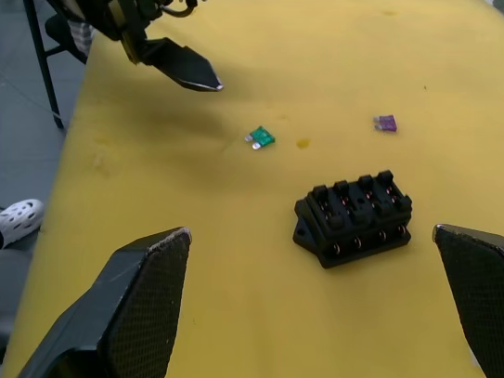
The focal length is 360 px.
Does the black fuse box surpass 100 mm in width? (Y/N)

N

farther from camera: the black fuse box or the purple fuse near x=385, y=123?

the purple fuse

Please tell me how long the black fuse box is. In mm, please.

75 mm

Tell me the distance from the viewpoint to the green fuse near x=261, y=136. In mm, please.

287 mm

